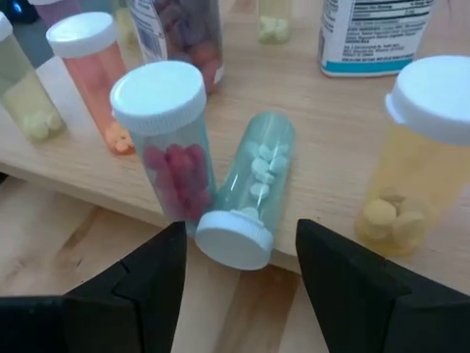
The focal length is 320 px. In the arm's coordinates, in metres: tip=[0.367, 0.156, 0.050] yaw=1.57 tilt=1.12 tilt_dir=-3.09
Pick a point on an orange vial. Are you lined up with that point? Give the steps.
Orange vial: at (81, 37)
Spot straight below the gripper: (241, 234)
Offset right in the image ≈ -0.052 m
Offset up in the image ≈ 0.055 m
Image right, in the arm's axes = (cos(yaw), sin(yaw)) = (cos(1.57), sin(1.57)) = (0.001, 1.000)
Image up, in the arm's axes = (-sin(yaw), cos(yaw)) = (-1.000, 0.001)
Move = offset right × image right + offset up × image up = -0.052 × (0.001, 1.000) + 0.055 × (-1.000, 0.001) = (-0.055, -0.052) m
Goal = tip + move = (0.367, 0.156) + (-0.055, -0.052) = (0.312, 0.104) m
Length of the move = √((-0.055)² + (-0.052)²) = 0.076 m
Lined up (within 0.02 m)? 0.076 ≥ 0.02, so no
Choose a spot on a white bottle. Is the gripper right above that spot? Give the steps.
White bottle: at (372, 28)
Spot straight below the gripper: (241, 234)
Offset right in the image ≈ 0.074 m
Offset up in the image ≈ 0.101 m
Image right, in the arm's axes = (cos(yaw), sin(yaw)) = (cos(1.57), sin(1.57)) = (0.001, 1.000)
Image up, in the arm's axes = (-sin(yaw), cos(yaw)) = (-1.000, 0.001)
Move = offset right × image right + offset up × image up = 0.074 × (0.001, 1.000) + 0.101 × (-1.000, 0.001) = (-0.101, 0.074) m
Goal = tip + move = (0.367, 0.156) + (-0.101, 0.074) = (0.266, 0.230) m
Length of the move = √((-0.101)² + 0.074²) = 0.125 m
Lined up (within 0.02 m)? 0.125 ≥ 0.02, so no
